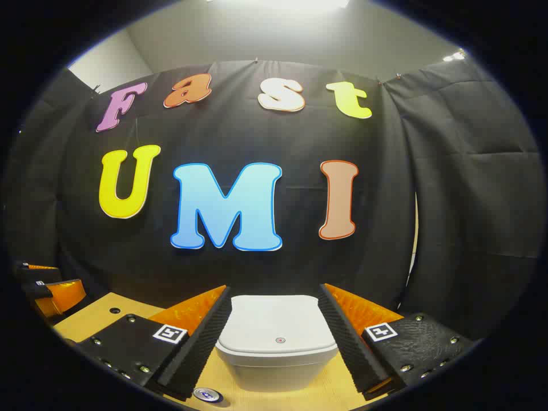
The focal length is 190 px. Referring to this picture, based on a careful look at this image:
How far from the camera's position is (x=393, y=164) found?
0.575 metres

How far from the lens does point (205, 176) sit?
20.44 inches

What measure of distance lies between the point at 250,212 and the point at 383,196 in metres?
0.482

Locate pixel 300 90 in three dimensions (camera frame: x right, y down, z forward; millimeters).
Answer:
(109, -537, 600)

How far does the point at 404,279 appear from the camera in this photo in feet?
1.688

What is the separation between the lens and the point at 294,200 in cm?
54.6

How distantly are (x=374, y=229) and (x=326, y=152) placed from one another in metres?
0.354

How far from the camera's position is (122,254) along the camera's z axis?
48.5 centimetres

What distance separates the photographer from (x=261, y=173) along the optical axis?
1.744 ft

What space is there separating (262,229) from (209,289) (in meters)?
0.300

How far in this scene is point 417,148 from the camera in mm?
519

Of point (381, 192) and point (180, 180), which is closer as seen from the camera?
point (180, 180)

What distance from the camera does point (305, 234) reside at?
1.805ft

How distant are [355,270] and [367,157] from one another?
1.570 feet

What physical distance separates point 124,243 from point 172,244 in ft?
0.762

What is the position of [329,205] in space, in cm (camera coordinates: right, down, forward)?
(17.7, -0.2, 56.0)

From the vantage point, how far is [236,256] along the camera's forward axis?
0.525 m

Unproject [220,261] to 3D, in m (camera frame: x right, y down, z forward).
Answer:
(-0.165, 0.196, 0.521)

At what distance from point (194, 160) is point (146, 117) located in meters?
0.379

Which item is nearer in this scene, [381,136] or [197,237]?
[197,237]

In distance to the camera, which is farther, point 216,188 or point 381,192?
point 381,192
